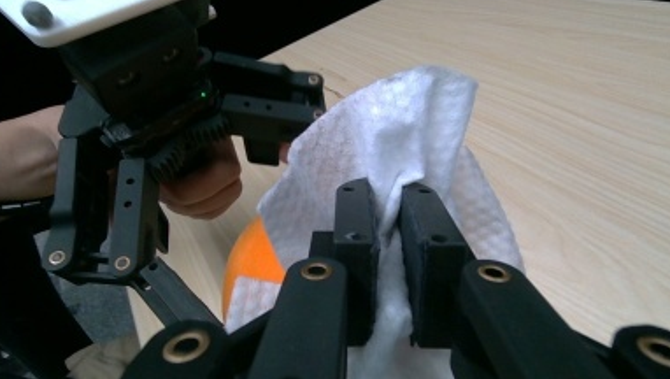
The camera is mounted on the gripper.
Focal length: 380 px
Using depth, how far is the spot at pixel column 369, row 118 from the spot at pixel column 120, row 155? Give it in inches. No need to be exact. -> It comes to 5in.
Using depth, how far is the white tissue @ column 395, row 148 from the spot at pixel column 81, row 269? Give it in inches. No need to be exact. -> It comes to 5in.
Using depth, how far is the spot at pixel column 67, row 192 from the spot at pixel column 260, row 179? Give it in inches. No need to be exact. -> It comes to 8in.
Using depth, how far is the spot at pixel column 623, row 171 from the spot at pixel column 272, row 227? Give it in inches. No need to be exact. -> It comes to 10in.
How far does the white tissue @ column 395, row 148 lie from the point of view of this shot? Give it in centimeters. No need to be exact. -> The white tissue @ column 395, row 148 sits about 11cm away.
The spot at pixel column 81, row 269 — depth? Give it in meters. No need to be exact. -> 0.14m, roughly.
